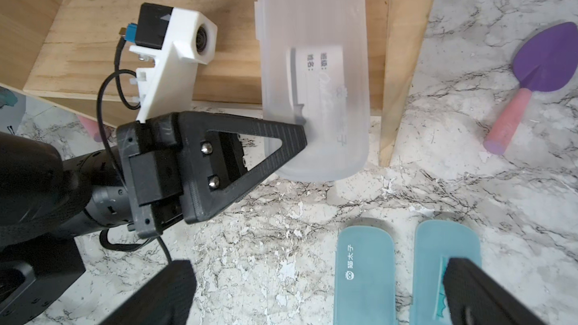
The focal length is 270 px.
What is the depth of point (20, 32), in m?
0.280
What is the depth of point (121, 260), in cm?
43.2
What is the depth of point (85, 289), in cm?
43.0
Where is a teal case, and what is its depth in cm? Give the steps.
Location: (364, 289)
Endpoints: (334, 295), (395, 297)
Span in pixels = √((395 - 334)² + (297 - 295)²) = 61 px
Physical span ≈ 7.5 cm
Depth = focal length × physical span / span in pixels = 270 × 7.5 / 61 = 33.2 cm
